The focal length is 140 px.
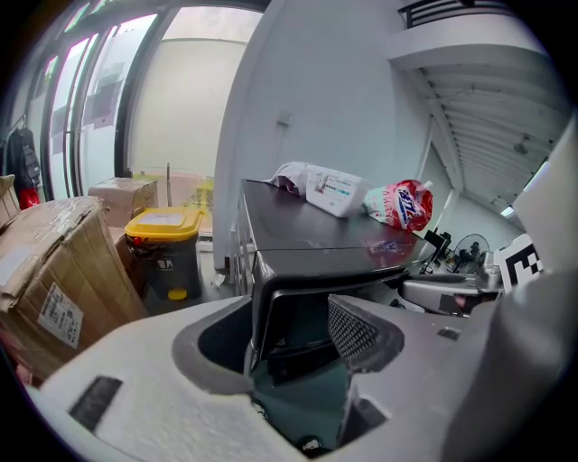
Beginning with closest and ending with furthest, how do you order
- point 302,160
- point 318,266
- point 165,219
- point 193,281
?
point 318,266
point 165,219
point 193,281
point 302,160

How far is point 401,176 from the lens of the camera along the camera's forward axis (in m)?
1.33

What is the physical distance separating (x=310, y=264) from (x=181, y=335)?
0.341 ft

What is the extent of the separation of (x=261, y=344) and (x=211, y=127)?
1.28 m

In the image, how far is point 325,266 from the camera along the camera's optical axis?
0.396 ft

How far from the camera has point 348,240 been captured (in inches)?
7.42

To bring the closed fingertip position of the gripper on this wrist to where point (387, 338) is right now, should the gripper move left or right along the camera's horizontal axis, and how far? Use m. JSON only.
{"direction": "right", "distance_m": 0.040}

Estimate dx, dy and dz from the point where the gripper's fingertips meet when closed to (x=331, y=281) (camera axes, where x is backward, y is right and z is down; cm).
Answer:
(-0.6, 3.1, -0.5)

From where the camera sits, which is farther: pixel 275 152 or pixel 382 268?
pixel 275 152

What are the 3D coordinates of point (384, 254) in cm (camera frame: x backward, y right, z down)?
(-17.7, 14.2, 3.8)

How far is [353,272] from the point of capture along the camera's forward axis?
0.431 ft

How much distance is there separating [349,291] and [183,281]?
919 mm

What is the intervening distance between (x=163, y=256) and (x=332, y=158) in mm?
1275

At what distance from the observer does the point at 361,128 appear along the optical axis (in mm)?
924

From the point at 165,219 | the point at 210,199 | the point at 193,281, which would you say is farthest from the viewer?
the point at 210,199

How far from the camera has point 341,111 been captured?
32.12 inches

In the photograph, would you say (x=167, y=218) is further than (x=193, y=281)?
No

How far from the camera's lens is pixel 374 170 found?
3.767 feet

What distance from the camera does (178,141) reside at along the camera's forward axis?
0.79 m

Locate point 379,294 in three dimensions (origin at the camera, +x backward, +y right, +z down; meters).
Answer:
(-0.148, 0.119, 0.086)

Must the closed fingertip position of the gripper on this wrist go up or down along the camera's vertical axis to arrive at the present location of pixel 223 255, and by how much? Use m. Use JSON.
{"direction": "down", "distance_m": 0.165}

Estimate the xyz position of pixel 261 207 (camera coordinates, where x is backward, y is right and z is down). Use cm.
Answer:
(-21.9, -4.5, -3.5)

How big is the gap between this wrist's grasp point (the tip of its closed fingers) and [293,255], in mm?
32

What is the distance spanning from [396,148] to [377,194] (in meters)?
1.38

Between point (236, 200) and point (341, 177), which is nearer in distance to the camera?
point (341, 177)

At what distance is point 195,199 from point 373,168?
5.484 ft

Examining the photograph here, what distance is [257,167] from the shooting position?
33.13 inches
